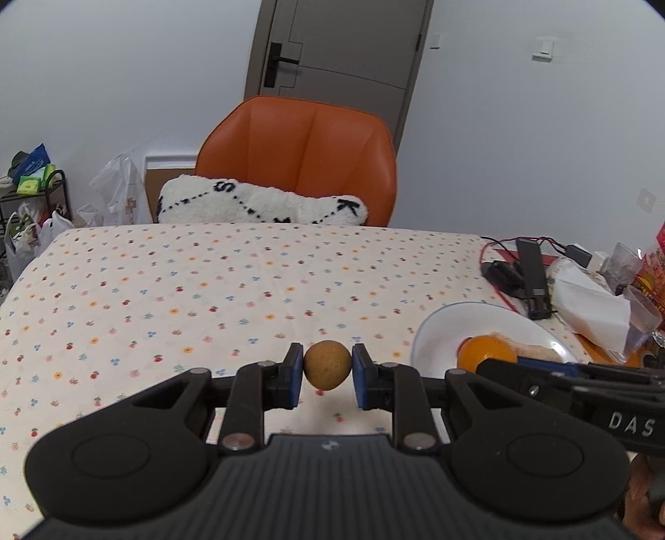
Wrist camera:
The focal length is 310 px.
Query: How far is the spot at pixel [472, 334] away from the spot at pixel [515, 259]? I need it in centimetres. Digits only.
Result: 32.8
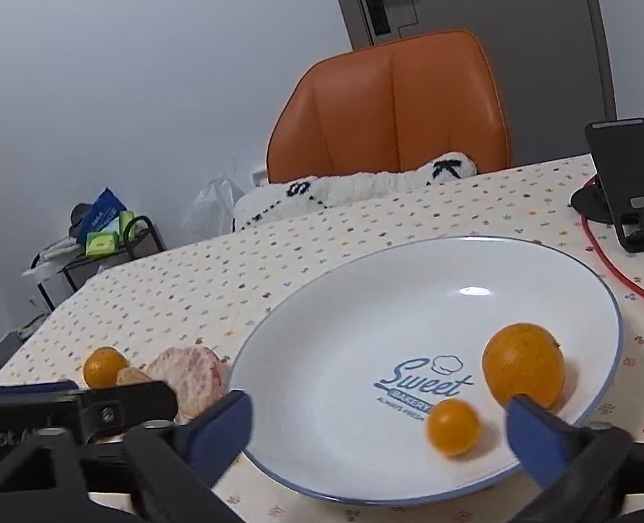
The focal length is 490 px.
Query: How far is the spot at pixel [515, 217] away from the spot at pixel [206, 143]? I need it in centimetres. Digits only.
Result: 163.2
